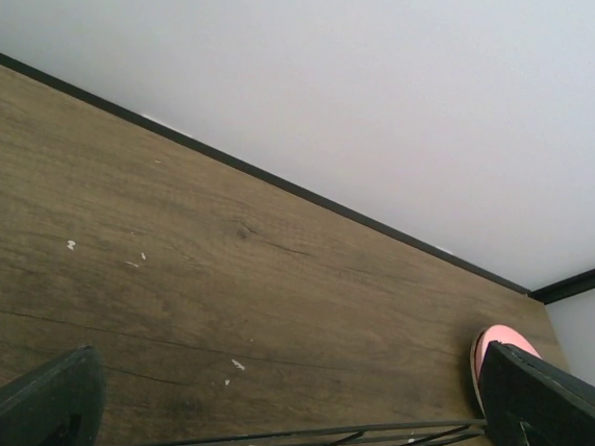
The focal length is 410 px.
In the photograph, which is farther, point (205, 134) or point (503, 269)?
point (503, 269)

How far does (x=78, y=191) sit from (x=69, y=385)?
332mm

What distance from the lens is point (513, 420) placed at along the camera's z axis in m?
0.083

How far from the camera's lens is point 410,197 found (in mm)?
629

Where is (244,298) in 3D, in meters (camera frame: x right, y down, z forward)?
(-0.055, 0.078, 0.421)

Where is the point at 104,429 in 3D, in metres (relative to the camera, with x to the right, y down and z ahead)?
(-0.140, 0.150, 0.292)

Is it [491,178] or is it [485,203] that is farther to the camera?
[485,203]

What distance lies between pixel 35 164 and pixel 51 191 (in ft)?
0.097

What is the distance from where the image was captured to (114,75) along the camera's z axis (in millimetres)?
435

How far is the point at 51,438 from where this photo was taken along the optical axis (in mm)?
79

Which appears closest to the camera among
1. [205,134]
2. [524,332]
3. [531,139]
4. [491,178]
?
[205,134]

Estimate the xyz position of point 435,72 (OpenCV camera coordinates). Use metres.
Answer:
(0.153, -0.168, 0.454)

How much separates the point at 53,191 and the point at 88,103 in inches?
5.08

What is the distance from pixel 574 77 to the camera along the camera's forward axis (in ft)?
1.534

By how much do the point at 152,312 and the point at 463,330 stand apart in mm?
484

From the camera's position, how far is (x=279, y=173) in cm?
57.1

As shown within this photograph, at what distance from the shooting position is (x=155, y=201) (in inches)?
16.26

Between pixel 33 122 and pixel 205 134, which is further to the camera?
pixel 205 134

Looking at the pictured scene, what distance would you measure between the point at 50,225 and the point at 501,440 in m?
0.358

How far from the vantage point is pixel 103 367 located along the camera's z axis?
1.021 feet

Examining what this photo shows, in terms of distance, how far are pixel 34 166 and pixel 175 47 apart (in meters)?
0.179

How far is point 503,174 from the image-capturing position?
0.598m

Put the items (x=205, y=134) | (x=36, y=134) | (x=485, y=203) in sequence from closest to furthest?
(x=36, y=134) → (x=205, y=134) → (x=485, y=203)
